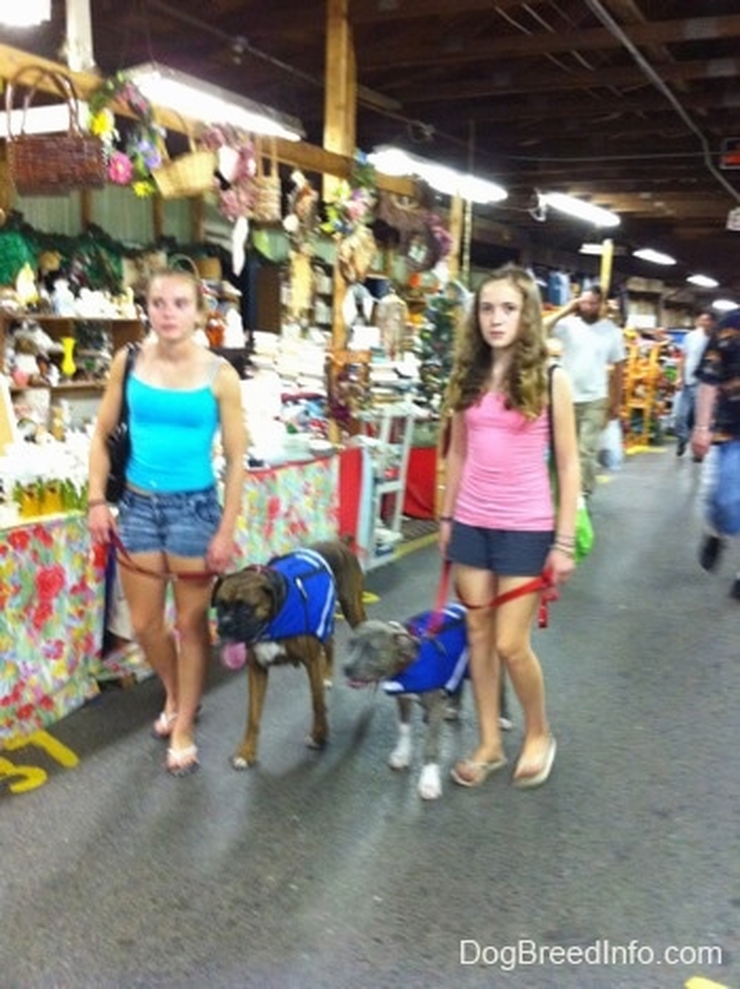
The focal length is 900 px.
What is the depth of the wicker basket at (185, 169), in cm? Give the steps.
Edge pixels: (153, 172), (215, 172)
Actual span ≈ 28.4 cm
Span in pixels = 215 − 153 = 62 px
Distance = focal length × actual span ÷ span in pixels = 900 × 28.4 ÷ 62 = 412.3 cm
